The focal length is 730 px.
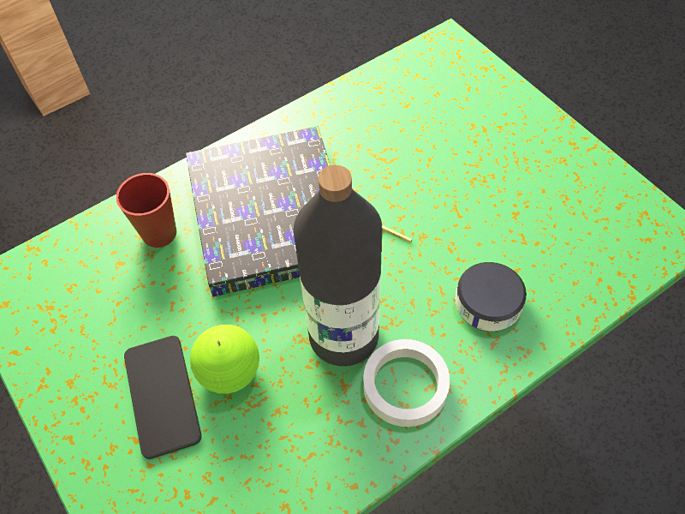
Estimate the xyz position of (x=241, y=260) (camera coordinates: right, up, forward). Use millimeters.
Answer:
(-129, -5, 937)

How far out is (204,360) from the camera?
82.4cm

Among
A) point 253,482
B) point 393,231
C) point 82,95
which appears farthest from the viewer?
point 82,95

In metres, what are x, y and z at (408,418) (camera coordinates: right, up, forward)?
(0.074, -0.183, 0.827)

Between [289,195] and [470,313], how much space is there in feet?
0.959

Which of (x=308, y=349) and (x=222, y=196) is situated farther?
(x=222, y=196)

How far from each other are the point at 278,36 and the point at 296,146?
144.0 cm

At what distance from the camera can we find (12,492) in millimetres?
1593

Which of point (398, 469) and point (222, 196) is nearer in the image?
point (398, 469)

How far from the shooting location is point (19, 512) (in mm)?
1569

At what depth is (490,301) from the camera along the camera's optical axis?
89.3 cm

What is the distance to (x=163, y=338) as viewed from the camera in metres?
0.907

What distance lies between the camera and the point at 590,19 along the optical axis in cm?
236.4

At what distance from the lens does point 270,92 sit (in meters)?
2.224

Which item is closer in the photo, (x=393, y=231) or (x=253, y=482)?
(x=253, y=482)

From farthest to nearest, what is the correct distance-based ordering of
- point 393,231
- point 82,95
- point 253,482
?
1. point 82,95
2. point 393,231
3. point 253,482

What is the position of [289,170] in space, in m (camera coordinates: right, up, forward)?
(-0.073, 0.121, 1.016)

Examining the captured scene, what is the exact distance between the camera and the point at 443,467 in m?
1.596

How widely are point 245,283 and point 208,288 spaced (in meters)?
0.054

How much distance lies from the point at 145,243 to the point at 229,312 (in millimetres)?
163

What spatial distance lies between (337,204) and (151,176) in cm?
38.3

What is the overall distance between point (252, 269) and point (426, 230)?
0.803ft

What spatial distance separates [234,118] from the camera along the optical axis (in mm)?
2171
